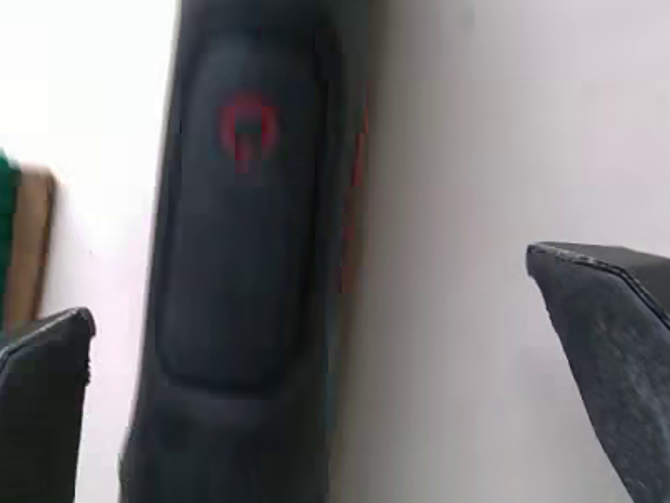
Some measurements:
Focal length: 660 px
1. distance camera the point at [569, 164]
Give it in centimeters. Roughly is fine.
11
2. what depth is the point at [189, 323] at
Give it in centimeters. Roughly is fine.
9
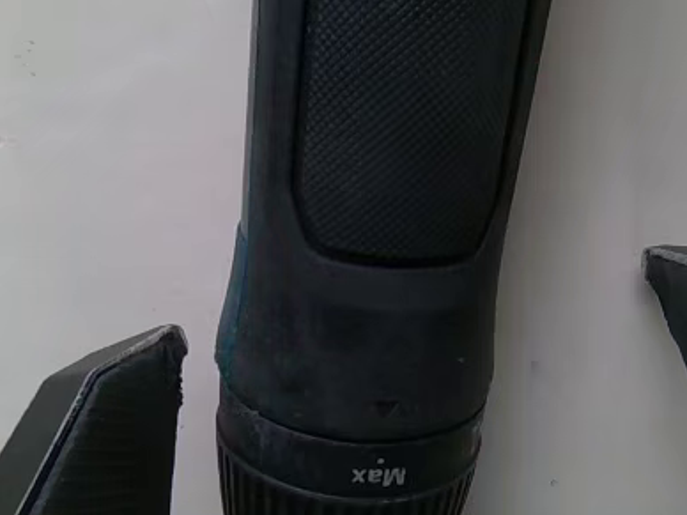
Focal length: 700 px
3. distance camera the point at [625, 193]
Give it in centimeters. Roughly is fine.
11
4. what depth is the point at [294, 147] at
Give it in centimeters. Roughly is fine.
8
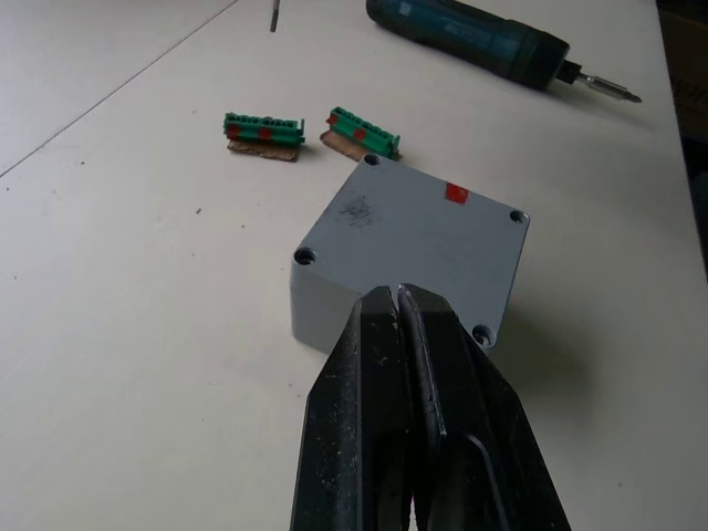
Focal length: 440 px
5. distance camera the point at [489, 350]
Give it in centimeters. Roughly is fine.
14
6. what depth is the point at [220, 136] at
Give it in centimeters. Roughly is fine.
27
